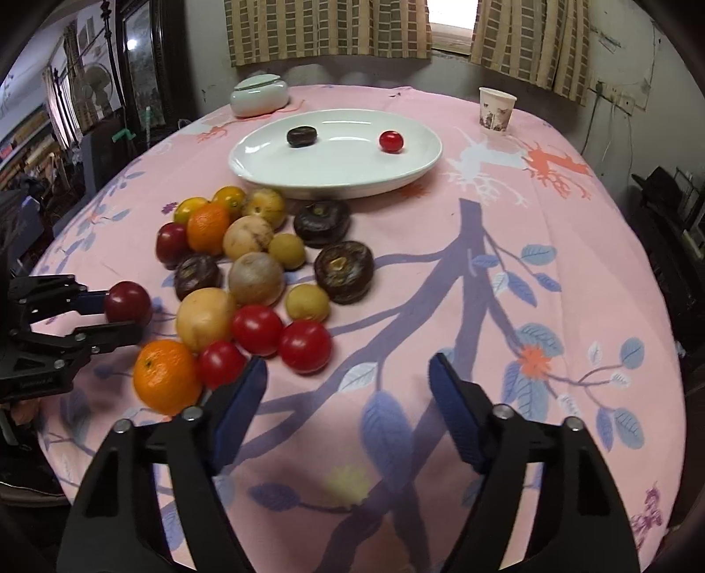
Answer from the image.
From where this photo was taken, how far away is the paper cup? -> 0.339 m from the camera.
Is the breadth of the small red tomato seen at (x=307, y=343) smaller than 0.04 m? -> Yes.
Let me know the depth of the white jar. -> The white jar sits about 0.453 m away.
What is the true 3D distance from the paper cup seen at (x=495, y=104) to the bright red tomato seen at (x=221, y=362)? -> About 0.528 m, straight-line.
